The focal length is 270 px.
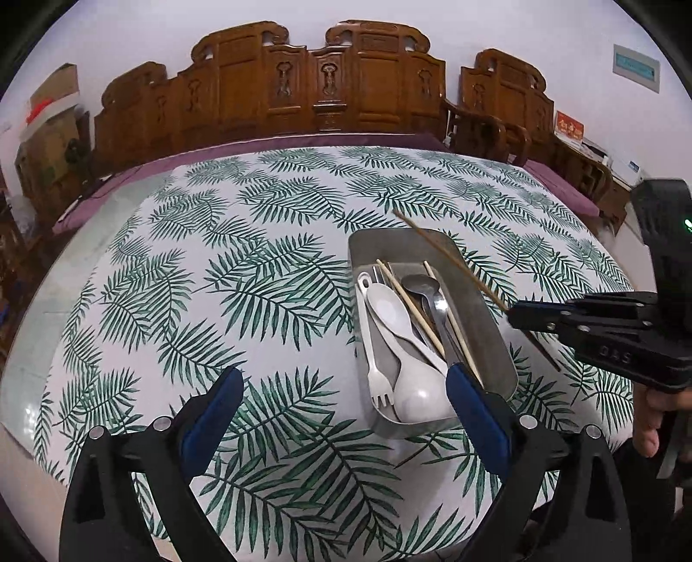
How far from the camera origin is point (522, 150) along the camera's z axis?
71.7 centimetres

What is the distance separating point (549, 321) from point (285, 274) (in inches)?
10.96

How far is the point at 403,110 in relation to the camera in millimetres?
1086

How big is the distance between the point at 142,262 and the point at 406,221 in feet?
1.415

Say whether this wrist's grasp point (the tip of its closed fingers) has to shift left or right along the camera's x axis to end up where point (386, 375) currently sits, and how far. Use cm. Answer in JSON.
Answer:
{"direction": "right", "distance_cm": 3.7}

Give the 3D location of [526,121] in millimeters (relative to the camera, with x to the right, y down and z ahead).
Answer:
(1082, -1034, 1064)

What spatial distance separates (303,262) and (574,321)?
0.294 meters

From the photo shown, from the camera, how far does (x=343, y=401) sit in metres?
0.217

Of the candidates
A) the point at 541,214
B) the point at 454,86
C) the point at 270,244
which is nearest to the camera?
the point at 270,244

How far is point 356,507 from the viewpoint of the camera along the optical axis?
0.510 ft

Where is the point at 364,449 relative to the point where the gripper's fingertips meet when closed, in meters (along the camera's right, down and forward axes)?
(0.016, 0.091, 0.058)

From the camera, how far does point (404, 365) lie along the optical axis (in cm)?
21.8

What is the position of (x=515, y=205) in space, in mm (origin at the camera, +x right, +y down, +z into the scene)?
(375, -195, 479)

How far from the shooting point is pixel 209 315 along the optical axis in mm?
273

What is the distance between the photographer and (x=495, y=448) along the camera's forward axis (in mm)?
66

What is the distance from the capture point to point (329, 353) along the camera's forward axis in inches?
9.79

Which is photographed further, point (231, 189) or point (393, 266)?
point (231, 189)

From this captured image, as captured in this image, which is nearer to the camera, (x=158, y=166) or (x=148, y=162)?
(x=158, y=166)

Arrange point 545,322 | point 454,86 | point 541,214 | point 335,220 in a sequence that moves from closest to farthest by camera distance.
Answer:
point 545,322, point 335,220, point 541,214, point 454,86

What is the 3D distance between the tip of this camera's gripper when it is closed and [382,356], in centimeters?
12.1

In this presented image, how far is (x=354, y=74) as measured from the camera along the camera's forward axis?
38.26 inches

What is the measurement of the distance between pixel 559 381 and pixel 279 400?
30.3 centimetres

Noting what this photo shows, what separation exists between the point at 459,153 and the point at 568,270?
871 mm

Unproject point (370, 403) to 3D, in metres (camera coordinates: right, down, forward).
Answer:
(0.018, 0.082, 0.187)

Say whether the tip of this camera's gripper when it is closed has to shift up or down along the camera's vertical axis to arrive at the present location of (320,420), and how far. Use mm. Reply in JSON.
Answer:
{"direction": "down", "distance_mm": 72}

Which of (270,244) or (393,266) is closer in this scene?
(393,266)

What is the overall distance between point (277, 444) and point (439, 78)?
1.571 metres
